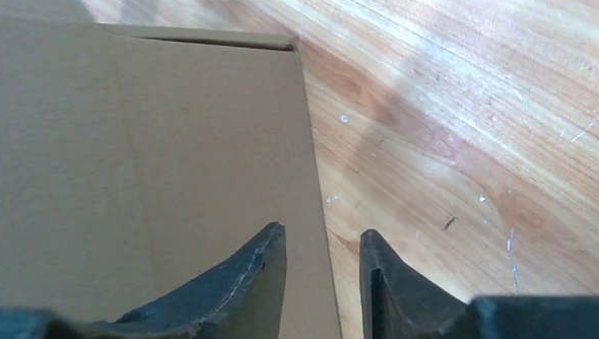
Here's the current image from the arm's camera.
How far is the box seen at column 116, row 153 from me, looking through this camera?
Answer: 13.6 cm
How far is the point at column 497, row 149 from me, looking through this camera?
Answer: 15.4 cm
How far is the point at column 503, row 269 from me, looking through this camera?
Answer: 15.9 cm
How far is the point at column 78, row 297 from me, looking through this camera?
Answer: 12.5 cm
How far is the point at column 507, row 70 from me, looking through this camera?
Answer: 14.8 cm
